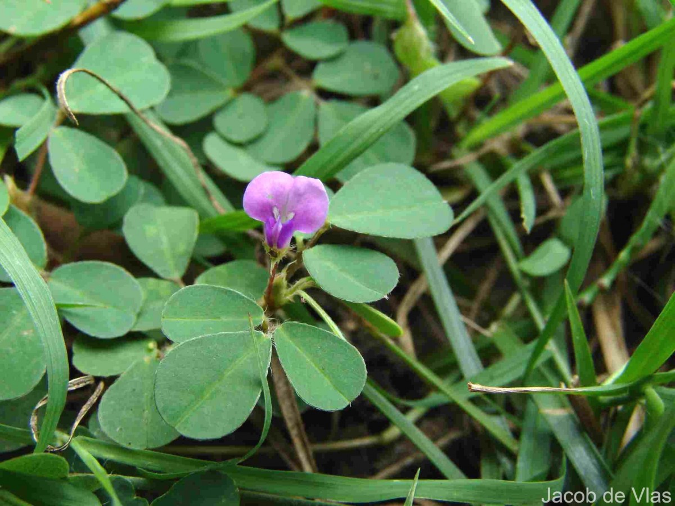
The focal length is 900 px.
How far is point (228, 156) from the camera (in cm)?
9.4
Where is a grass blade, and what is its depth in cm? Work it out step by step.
Pixel: (391, 114)
Edge pixels: (296, 173), (502, 58)
Size in pixels = √((502 - 296)² + (173 - 58)²) = 236 px
Real size ≈ 2.2 cm
Depth = focal length · real size / size in pixels = 900 · 2.2 / 236 = 8.4 cm
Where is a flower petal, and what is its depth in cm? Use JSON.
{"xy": [307, 203], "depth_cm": 7.0}
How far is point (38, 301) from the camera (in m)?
0.071
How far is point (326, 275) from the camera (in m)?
0.073
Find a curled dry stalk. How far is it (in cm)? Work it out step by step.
Pixel: (141, 117)
Edge pixels: (61, 73), (226, 211)
Size in pixels = √((226 - 61)² + (211 - 73)²) = 215 px
Real size ≈ 2.0 cm
Depth = focal length · real size / size in pixels = 900 · 2.0 / 215 = 8.4 cm
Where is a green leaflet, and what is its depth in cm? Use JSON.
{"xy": [320, 365], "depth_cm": 7.1}
